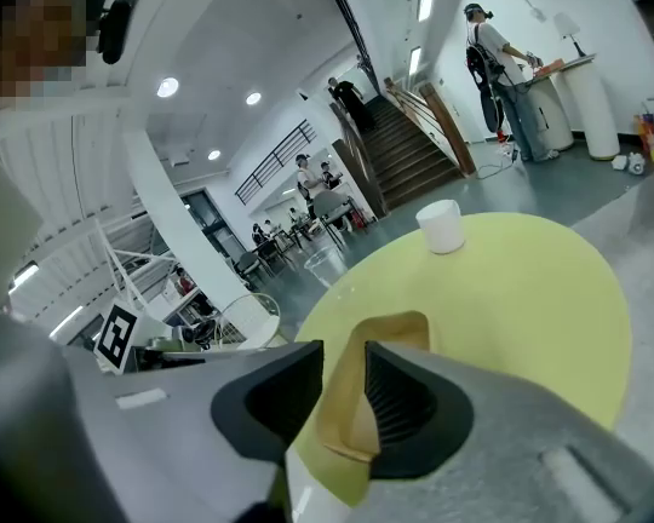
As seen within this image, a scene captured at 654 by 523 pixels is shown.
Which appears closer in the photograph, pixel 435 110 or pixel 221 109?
pixel 435 110

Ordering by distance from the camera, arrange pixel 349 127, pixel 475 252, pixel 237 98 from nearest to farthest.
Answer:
pixel 475 252 < pixel 349 127 < pixel 237 98

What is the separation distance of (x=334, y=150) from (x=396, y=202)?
45.56 inches

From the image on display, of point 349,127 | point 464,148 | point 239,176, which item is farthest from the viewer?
point 239,176

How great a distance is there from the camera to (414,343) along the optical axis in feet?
0.675

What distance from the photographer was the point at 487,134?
7.825 feet

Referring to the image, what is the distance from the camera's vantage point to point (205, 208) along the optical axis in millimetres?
7148

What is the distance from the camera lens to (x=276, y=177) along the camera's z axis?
6.626 meters

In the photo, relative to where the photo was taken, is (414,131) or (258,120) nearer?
(414,131)

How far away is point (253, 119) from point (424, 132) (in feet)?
21.262

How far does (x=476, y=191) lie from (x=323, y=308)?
6.141 feet

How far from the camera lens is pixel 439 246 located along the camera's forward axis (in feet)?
1.093

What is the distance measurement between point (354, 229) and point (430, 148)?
6.042ft

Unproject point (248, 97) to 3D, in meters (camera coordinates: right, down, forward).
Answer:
(-2.789, -5.471, 4.655)

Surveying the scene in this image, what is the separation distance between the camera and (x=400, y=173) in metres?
2.607

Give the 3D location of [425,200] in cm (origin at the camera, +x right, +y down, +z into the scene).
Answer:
(123.4, -76.8, 202.1)

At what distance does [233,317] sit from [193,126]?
6813 mm

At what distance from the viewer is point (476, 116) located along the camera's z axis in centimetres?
235.1

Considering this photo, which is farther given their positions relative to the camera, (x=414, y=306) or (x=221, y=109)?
(x=221, y=109)

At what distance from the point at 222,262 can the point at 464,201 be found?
2276 millimetres

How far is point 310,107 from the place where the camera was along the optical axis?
229.5cm

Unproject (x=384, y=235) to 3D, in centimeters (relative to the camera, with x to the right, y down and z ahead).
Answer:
(63.8, -28.9, 195.0)

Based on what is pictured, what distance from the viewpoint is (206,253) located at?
4.705 feet
